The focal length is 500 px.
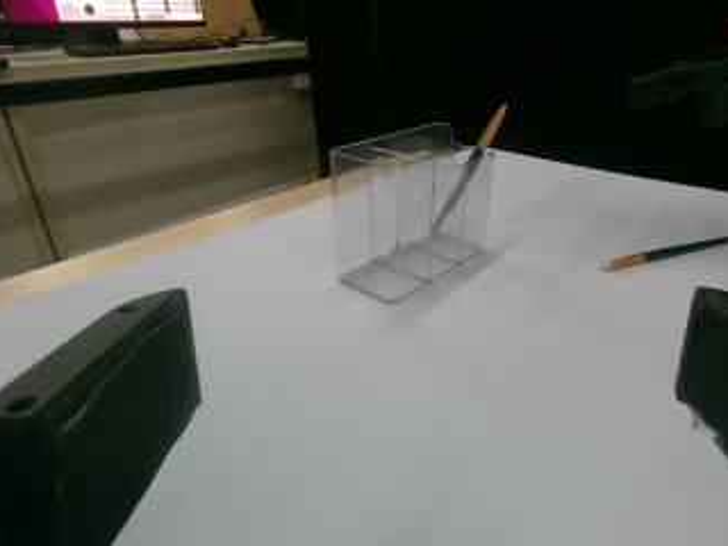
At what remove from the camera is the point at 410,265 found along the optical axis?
0.351m

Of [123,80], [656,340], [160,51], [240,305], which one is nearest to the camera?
[656,340]

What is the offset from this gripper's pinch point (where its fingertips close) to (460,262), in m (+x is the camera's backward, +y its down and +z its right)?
(-0.292, -0.016, 0.065)

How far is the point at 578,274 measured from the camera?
0.383 metres

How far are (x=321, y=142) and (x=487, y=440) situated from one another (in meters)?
1.466

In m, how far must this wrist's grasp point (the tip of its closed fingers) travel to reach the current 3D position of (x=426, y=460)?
0.142

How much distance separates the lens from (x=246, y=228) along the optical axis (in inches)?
18.89

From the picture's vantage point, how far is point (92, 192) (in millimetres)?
1456

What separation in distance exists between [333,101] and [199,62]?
41.9cm

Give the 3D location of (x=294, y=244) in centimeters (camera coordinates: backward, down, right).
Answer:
(-44.3, -2.5, -6.1)

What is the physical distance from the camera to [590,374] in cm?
27.9

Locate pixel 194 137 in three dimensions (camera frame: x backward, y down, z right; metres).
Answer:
(-1.655, -0.447, -0.558)

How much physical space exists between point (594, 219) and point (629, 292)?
14.4 centimetres

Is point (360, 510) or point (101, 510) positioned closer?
point (101, 510)

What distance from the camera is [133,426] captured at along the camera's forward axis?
0.071 metres

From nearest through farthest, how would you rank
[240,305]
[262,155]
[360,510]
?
[360,510]
[240,305]
[262,155]

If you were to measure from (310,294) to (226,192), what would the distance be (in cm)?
154.3

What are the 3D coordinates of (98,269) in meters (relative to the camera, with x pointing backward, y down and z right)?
(-0.456, -0.003, -0.239)

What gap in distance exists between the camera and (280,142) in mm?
1936

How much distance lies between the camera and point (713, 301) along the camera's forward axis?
0.077 m

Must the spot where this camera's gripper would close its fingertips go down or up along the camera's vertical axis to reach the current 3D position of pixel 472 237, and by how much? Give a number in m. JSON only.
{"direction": "up", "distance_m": 0.037}

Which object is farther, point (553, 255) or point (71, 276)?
point (71, 276)

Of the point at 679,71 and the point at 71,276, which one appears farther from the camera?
the point at 71,276

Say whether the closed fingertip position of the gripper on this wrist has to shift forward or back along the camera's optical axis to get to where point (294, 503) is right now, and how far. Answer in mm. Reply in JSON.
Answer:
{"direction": "forward", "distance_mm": 99}

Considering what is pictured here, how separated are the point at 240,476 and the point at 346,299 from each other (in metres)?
0.159

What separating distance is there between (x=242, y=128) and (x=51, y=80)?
32.67 inches

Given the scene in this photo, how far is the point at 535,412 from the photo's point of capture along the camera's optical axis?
25.4cm
